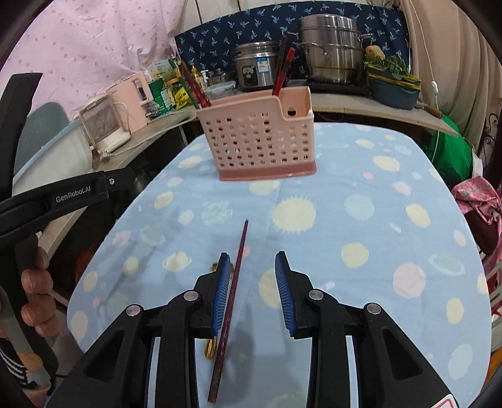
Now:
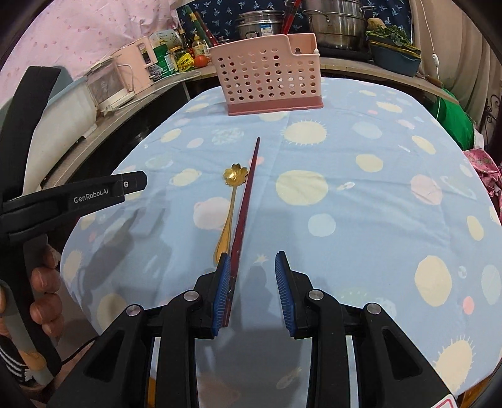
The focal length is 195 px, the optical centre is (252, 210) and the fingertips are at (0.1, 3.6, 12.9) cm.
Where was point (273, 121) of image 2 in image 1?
[263, 195]
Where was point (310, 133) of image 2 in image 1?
[299, 216]
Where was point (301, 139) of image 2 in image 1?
[289, 225]
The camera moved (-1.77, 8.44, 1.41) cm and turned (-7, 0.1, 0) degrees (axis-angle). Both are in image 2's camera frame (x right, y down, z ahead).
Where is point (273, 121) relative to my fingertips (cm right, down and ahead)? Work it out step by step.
Match in image 1: (263, 195)
Lens distortion: too large to triangulate
Estimated depth ≈ 29.3 cm
Right of the camera ≈ 3.5 cm
Down from the camera ≈ -14.6 cm
From the fingertips = (right, down, depth) − fingertips = (3.5, -14.6, 29.3) − (0.1, 3.6, 12.9) = (3.4, -18.2, 16.4) cm
Would closing now pinch that exact spot? no
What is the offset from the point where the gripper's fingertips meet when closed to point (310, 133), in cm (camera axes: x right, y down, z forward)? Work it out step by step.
Match in image 1: (299, 216)
Lens distortion: too large to triangulate
Estimated depth ≈ 25.2 cm
Right of the camera ≈ 8.2 cm
Down from the camera ≈ -10.9 cm
From the fingertips = (right, down, depth) − fingertips = (8.2, -10.9, 25.2) − (0.1, 3.6, 12.9) = (8.1, -14.5, 12.3) cm
Would closing now pinch that exact spot? no
